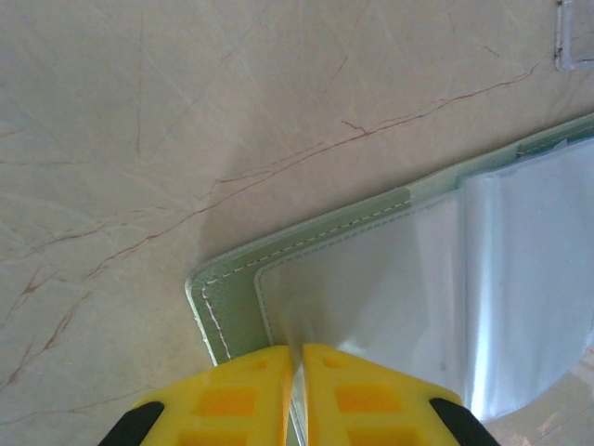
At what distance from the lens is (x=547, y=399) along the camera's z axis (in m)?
0.177

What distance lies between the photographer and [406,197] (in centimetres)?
9.6

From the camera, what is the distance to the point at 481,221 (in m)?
0.105

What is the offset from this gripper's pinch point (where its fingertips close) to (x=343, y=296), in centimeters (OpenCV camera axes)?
(1.3, -1.6, 0.1)

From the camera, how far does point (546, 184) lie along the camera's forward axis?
0.112 m

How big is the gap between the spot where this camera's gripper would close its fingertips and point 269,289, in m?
0.022

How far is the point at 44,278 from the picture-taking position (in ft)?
0.217

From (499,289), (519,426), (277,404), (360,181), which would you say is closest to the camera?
(277,404)

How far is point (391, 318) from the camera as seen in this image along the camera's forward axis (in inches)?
4.04

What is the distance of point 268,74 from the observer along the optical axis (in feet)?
0.241

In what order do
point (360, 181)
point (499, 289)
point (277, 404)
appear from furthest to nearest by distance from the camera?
point (499, 289), point (360, 181), point (277, 404)

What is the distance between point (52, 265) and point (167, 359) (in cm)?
3.2

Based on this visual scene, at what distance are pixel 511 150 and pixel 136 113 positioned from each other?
0.105 meters

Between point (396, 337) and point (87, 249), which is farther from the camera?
point (396, 337)

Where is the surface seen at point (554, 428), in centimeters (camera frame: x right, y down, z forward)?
(14.0, 10.9, 19.2)

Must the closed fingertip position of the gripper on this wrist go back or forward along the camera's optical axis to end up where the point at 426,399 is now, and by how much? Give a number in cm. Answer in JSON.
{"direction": "back", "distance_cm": 3.0}

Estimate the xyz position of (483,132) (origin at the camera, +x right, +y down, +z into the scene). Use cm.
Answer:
(5.5, -2.6, 10.4)

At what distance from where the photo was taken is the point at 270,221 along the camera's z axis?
0.083m

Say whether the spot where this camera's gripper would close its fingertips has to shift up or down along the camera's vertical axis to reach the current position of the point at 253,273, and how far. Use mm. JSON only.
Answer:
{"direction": "up", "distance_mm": 24}

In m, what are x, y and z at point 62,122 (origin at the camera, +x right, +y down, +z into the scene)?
(-0.039, -0.017, 0.061)

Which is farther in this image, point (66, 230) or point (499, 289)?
point (499, 289)

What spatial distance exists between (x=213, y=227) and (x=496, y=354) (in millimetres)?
108

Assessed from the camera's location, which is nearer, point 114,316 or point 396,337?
point 114,316

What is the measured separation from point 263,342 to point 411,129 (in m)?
0.065

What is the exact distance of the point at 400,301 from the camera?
4.04 inches

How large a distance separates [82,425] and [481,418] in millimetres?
133

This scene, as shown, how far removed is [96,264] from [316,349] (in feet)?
0.164
